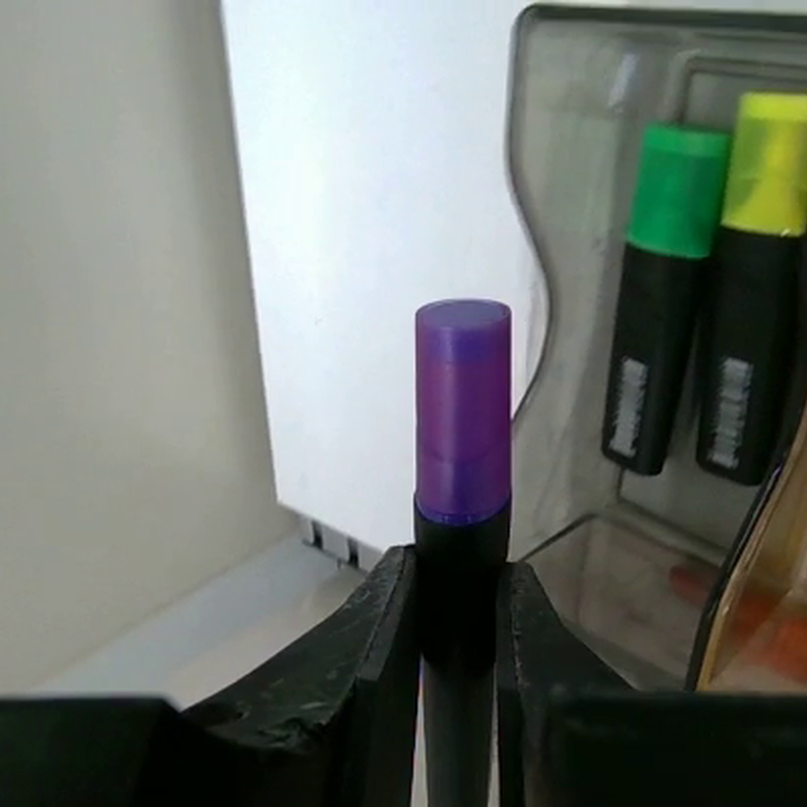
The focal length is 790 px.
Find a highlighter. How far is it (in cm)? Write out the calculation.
Position in the image: (781, 131)
Edges: (726, 477), (786, 94)
Size in the image = √((786 − 726)² + (477 − 94)²) = 388 px
True size ≈ 10.2 cm
Distance from the camera = focal length × true size / size in the image = 790 × 10.2 / 388 = 20.8 cm
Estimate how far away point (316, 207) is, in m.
0.329
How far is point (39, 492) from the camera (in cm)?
33.9
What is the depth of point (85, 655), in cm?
38.1
